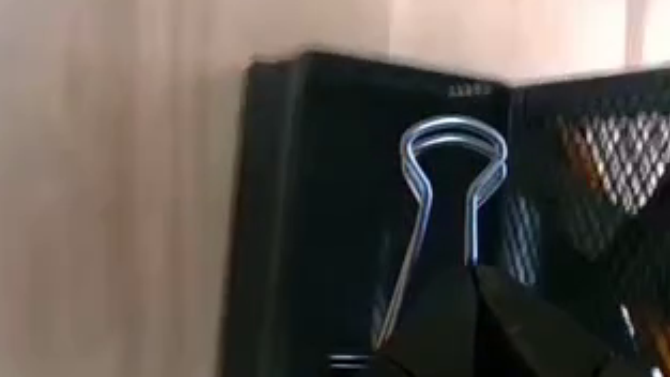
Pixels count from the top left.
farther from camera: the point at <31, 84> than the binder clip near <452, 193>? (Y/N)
N
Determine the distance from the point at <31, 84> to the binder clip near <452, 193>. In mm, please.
The segment joining the point at <31, 84> and the binder clip near <452, 193> has a length of 104 millimetres.
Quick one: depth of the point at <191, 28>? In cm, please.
Measured from the camera, the point at <191, 28> is 16.6 centimetres away.
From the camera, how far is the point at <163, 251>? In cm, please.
From the lens, the point at <163, 251> is about 16.6 centimetres away.
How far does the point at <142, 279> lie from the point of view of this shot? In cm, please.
From where the picture was taken, the point at <142, 279> is about 16.5 centimetres away.
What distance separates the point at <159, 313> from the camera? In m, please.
Along the camera's viewing axis, the point at <159, 313> is 0.167 metres out.
